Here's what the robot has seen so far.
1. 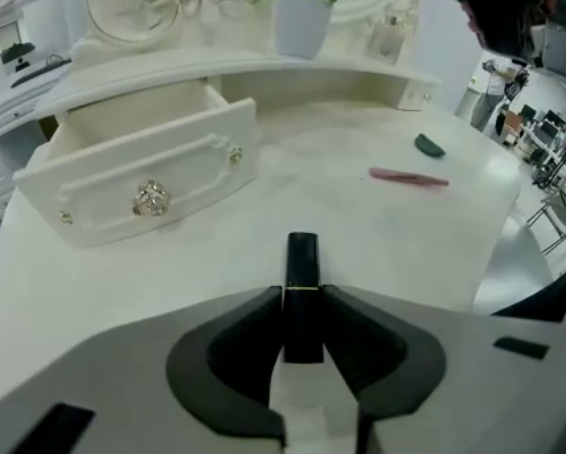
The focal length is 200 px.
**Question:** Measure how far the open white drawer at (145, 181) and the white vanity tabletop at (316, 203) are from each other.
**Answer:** The direct distance between the open white drawer at (145, 181) and the white vanity tabletop at (316, 203) works out to 13.6 cm.

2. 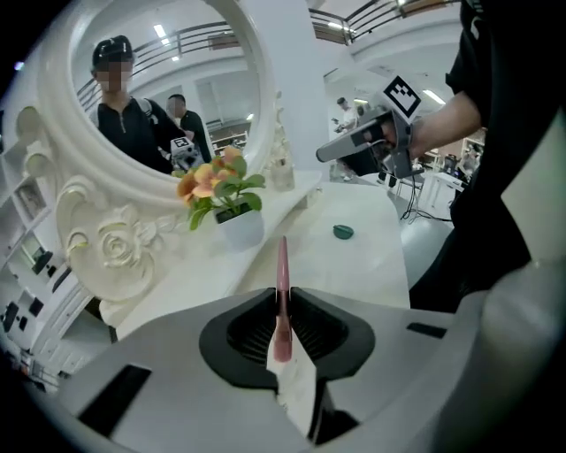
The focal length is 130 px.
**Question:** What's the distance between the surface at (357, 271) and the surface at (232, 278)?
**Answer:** The estimated distance from the surface at (232, 278) to the surface at (357, 271) is 24.0 cm.

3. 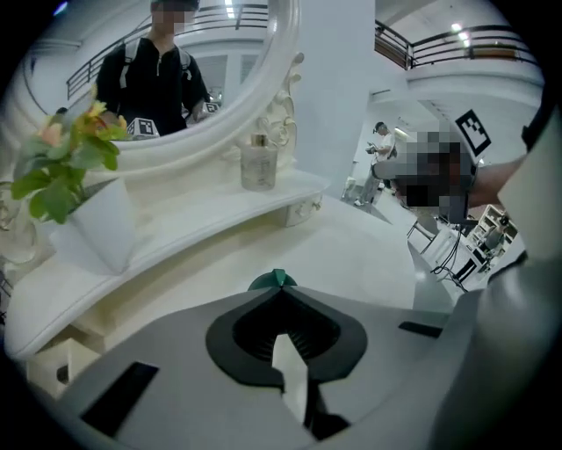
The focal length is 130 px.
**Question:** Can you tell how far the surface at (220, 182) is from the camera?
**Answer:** The camera sees the surface at (220, 182) at a depth of 24.3 cm.

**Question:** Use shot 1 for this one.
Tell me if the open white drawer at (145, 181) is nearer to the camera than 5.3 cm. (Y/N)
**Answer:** N

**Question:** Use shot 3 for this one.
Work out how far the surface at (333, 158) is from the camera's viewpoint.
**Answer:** The estimated depth of the surface at (333, 158) from the camera is 59.6 cm.

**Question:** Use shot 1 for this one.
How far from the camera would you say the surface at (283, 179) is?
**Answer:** The camera's distance to the surface at (283, 179) comes out to 19.2 cm.

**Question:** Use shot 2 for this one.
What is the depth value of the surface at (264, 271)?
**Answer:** The image puts the surface at (264, 271) at a depth of 29.0 cm.

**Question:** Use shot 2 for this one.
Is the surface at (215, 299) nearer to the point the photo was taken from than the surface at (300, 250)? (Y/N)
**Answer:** Y

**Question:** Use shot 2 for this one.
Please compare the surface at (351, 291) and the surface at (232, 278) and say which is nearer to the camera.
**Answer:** For the surface at (351, 291) versus the surface at (232, 278), closer to the camera is the surface at (232, 278).

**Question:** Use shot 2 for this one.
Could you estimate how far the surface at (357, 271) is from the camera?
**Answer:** The distance between the lens and the surface at (357, 271) is 24.9 cm.

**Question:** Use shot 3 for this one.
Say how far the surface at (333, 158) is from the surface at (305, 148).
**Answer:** The distance separating the surface at (333, 158) and the surface at (305, 148) is roughly 16.5 cm.

